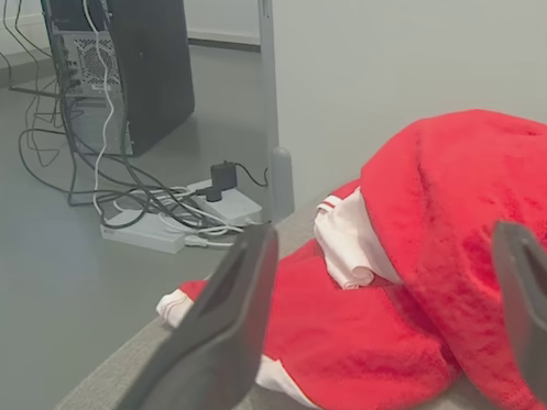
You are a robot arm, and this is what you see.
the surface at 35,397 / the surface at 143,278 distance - 27.5 cm
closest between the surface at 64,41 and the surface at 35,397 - the surface at 35,397
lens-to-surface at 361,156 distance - 87.9 cm
